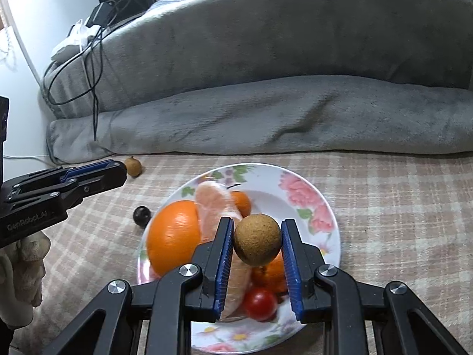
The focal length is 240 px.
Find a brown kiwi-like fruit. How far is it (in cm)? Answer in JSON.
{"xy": [258, 241], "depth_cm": 11.0}
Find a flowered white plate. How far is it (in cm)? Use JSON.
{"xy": [279, 194], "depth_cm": 22.0}
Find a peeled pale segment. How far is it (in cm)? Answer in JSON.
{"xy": [213, 199], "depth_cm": 16.6}
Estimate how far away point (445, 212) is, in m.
0.177
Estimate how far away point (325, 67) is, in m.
0.255
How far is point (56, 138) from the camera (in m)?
0.412
